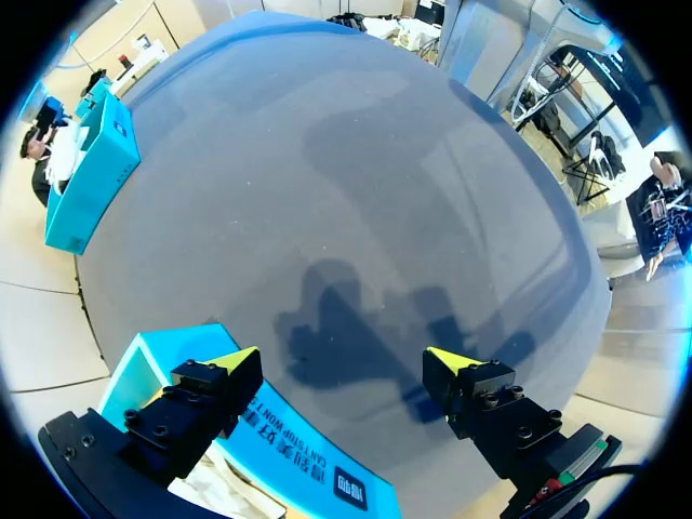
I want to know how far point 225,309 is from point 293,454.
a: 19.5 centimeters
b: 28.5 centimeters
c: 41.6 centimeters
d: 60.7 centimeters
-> a
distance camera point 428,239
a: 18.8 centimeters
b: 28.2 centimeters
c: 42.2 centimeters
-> b
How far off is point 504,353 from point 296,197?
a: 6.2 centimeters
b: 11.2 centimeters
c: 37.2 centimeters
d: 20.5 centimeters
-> c
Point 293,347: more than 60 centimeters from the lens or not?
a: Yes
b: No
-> b
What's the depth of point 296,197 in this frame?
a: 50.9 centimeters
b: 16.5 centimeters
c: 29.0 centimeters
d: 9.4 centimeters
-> c
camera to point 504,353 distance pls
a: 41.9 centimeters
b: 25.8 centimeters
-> b
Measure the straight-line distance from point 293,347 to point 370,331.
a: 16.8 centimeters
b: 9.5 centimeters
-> b
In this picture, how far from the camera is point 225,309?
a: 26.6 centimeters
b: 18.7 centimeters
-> a
